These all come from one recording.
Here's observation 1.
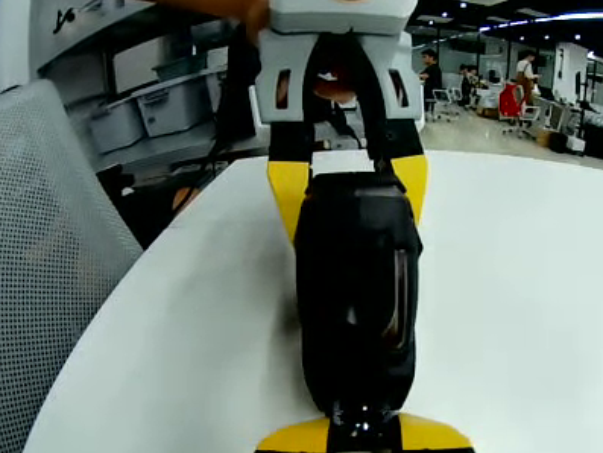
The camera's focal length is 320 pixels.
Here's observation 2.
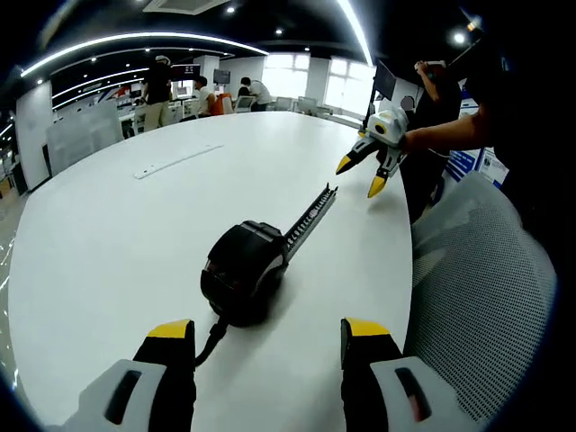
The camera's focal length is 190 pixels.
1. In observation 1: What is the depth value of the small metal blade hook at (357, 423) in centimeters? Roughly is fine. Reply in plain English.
10cm from the camera.
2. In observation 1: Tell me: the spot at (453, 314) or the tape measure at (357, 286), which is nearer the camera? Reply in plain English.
Should be the tape measure at (357, 286).
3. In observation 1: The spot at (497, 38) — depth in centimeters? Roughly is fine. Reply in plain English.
Estimated at 444cm.
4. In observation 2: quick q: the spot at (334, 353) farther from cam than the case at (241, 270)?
yes
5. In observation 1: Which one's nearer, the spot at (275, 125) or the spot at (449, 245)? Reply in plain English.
Closer: the spot at (275, 125)
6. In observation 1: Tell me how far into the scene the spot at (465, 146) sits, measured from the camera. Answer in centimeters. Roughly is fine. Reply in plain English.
Its depth is about 304cm.
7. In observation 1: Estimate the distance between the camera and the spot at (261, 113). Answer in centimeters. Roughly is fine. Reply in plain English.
Roughly 16cm from the viewpoint.
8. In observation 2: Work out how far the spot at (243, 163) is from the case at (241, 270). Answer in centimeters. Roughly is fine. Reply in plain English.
It comes to 37cm.
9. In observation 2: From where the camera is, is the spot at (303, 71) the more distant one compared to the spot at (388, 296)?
yes
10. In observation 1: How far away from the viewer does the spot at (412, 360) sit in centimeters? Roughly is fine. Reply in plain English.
Approximately 10cm.
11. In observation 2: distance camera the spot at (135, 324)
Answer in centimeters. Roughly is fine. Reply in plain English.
Looks like 14cm.
